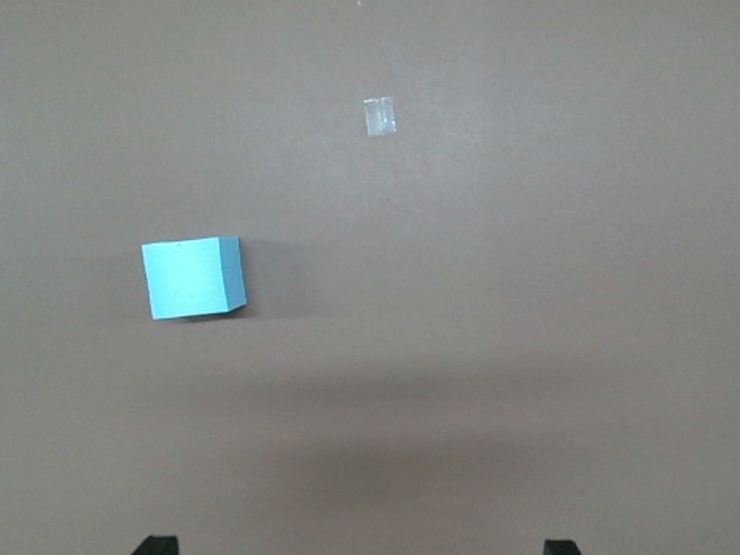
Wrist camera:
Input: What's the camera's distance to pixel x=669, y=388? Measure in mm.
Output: Approx. 533 mm
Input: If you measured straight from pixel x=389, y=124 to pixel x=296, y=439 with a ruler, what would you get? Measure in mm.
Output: Approx. 290 mm
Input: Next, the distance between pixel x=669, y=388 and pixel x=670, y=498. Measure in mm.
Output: Approx. 105 mm
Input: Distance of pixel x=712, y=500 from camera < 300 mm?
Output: No
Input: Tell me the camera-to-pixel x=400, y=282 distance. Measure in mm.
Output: Approx. 541 mm
